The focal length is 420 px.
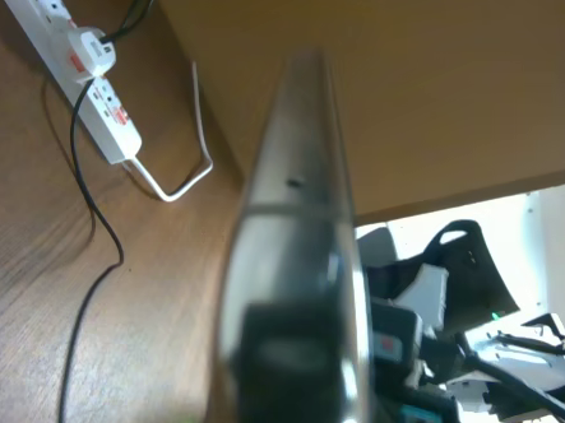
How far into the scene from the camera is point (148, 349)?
0.496m

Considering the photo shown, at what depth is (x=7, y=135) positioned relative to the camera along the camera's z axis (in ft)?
1.295

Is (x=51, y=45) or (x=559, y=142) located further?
(x=559, y=142)

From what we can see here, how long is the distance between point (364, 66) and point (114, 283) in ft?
1.947

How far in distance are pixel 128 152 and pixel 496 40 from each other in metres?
0.660

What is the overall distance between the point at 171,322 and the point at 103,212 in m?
0.170

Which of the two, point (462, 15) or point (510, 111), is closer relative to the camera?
point (462, 15)

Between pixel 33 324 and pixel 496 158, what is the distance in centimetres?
83.9

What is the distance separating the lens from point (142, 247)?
21.20 inches

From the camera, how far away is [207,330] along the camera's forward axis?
0.633m

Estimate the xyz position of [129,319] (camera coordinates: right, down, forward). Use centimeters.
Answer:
(-17.2, 12.2, 48.0)

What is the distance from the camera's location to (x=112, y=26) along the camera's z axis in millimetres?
616

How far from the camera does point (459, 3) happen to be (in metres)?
0.707

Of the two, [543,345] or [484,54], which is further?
[484,54]

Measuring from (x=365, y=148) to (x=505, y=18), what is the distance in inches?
13.83

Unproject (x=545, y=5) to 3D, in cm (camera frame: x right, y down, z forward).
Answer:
(45.9, -36.0, 68.2)

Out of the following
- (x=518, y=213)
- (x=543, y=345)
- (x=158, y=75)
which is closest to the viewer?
(x=543, y=345)

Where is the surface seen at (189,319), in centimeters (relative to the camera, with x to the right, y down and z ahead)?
(-13.0, 15.2, 59.6)

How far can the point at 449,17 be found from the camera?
721 mm

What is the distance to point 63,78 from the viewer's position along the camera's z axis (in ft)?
1.546

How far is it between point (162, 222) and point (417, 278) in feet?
1.406

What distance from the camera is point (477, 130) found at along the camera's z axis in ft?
2.673

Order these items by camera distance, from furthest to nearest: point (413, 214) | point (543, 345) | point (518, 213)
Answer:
point (518, 213) > point (413, 214) > point (543, 345)
